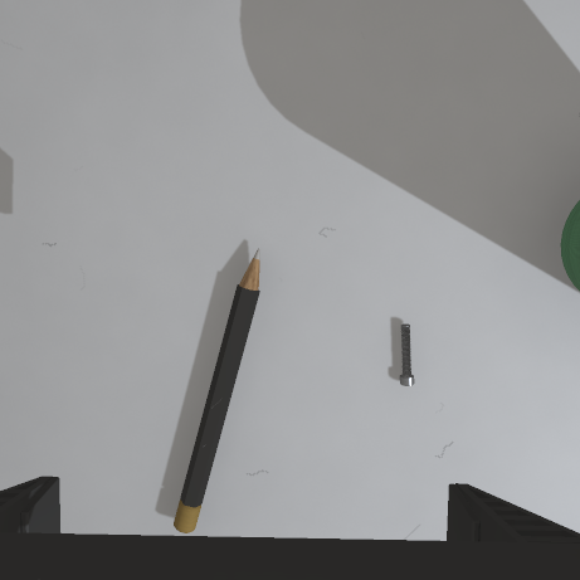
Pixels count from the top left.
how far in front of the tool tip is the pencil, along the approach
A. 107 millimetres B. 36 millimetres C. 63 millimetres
A
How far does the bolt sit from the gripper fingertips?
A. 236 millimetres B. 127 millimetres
B
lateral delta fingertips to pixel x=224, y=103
17 millimetres to the left
